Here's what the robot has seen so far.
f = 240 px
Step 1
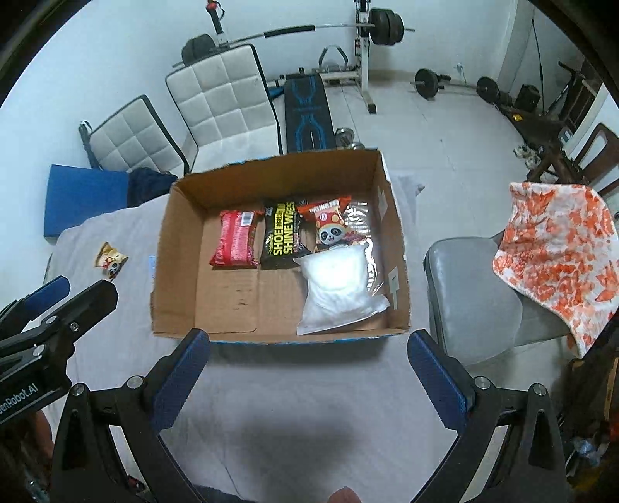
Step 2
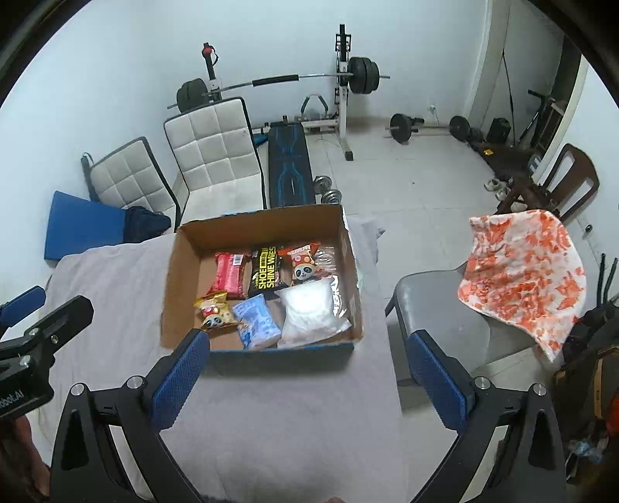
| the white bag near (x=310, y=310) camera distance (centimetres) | 37.6 |
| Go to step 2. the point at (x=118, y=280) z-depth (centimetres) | 49.8 |
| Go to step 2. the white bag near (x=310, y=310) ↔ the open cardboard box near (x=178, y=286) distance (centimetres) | 24.9 |
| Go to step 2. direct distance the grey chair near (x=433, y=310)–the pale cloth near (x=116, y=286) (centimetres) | 95.5 |
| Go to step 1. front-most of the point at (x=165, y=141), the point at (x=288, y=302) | point at (x=288, y=302) |
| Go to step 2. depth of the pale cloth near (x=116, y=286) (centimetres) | 48.9 |
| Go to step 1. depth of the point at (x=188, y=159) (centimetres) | 94.7 |
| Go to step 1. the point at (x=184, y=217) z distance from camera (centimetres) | 35.7 |
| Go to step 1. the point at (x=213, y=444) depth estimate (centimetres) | 28.4 |
